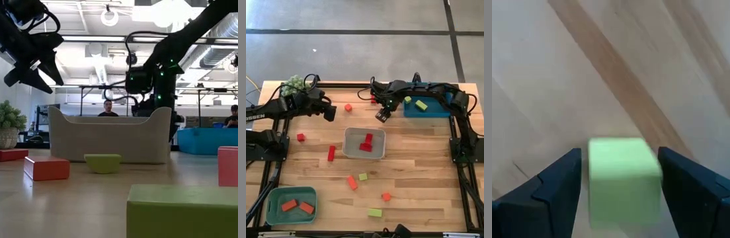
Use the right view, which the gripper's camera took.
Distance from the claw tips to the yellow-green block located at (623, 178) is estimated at 0.02 meters.
